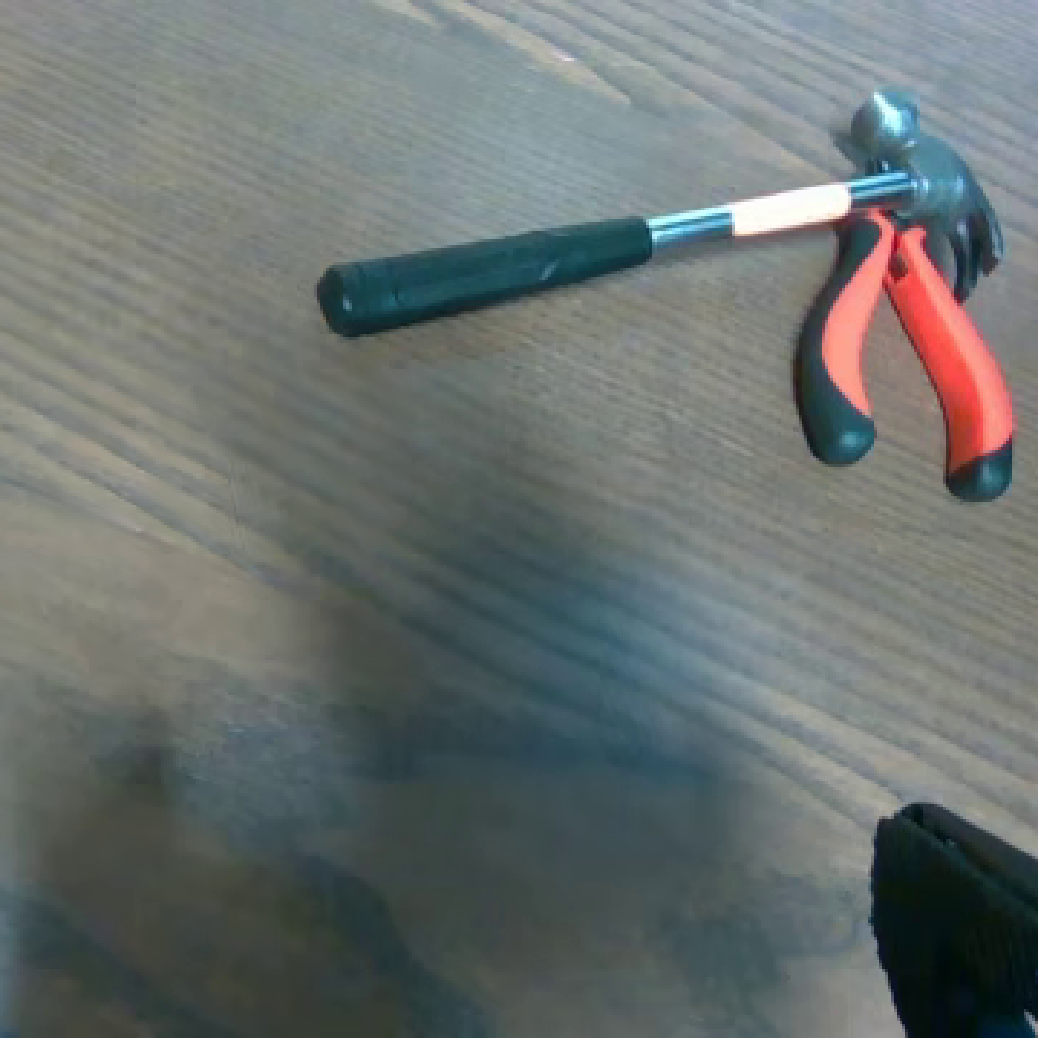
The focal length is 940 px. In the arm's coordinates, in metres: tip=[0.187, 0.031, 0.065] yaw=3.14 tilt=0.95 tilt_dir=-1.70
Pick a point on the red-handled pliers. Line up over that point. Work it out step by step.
Red-handled pliers: at (883, 249)
Where the gripper would land: (335, 917)
Offset right in the image ≈ 0.135 m
Offset up in the image ≈ 0.163 m
Image right, in the arm's axes = (cos(yaw), sin(yaw)) = (cos(3.14), sin(3.14)) = (-1.000, 0.002)
Image up, in the arm's axes = (-sin(yaw), cos(yaw)) = (-0.002, -1.000)
Move = offset right × image right + offset up × image up = 0.135 × (-1.000, 0.002) + 0.163 × (-0.002, -1.000) = (-0.135, -0.163) m
New position = tip + move = (0.187, 0.031) + (-0.135, -0.163) = (0.052, -0.132) m
Length of the move = √((-0.135)² + (-0.163)²) = 0.212 m
Lined up before moving (within 0.02 m)? 0.212 ≥ 0.02, so no
